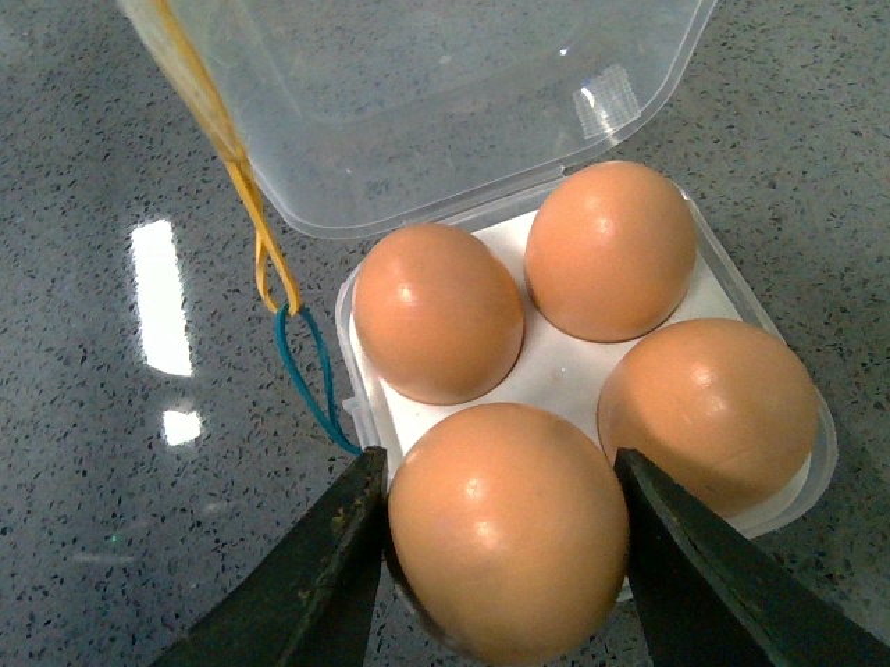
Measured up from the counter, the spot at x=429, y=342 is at 52 mm.
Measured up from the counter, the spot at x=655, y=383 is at 54 mm.
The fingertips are 58 mm off the counter.
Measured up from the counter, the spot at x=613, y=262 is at 55 mm.
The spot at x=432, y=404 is 32 mm above the counter.
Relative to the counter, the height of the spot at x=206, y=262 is 0 mm.
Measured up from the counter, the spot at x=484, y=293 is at 52 mm.
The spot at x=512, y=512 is 79 mm above the counter.
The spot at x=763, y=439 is 56 mm above the counter.
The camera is 159 mm above the counter.
